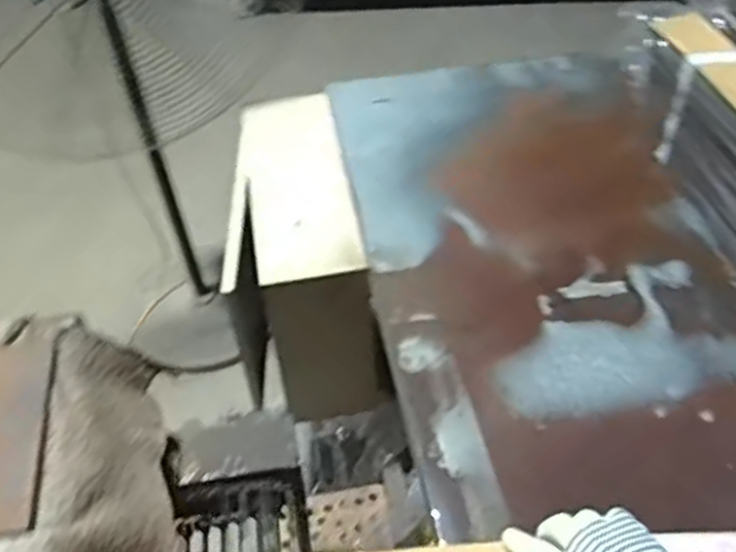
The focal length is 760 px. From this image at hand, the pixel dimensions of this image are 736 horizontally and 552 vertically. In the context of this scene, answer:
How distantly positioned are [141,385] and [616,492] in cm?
57.2

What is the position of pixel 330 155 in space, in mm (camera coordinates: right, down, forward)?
(-71, -226, 1415)

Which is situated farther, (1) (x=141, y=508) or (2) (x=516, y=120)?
(2) (x=516, y=120)

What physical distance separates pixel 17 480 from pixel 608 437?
0.671 meters

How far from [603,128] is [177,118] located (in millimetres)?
870

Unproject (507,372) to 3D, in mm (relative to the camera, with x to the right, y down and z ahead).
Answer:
(186, 130, 1014)

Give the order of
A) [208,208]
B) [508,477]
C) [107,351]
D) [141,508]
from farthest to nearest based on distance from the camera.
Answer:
1. [208,208]
2. [508,477]
3. [107,351]
4. [141,508]

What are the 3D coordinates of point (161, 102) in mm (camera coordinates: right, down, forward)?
(-432, -364, 1592)

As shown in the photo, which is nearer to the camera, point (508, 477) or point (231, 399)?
point (508, 477)

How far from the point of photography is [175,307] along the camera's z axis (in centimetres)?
204.7

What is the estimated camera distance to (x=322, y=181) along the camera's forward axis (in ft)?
4.434

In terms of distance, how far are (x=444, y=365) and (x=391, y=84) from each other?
0.677 m

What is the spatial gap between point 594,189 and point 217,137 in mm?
809

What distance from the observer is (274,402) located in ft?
4.679

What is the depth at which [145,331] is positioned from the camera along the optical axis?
208.2 cm

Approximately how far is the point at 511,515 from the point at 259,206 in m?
0.674

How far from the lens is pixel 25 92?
175.2 centimetres

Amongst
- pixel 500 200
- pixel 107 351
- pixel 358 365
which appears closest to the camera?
pixel 107 351

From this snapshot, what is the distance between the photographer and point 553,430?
37.63 inches

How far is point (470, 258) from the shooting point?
1161 millimetres

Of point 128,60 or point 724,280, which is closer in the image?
point 724,280

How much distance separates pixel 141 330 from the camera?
2089 mm

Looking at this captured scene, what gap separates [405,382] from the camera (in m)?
1.021
